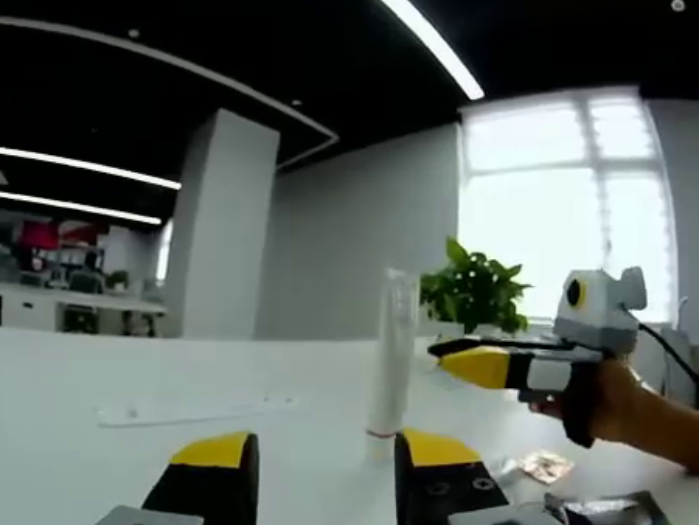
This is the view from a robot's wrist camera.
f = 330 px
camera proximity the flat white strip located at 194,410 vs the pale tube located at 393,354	The pale tube.
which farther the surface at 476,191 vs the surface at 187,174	The surface at 187,174.
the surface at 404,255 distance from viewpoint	9.4 ft.
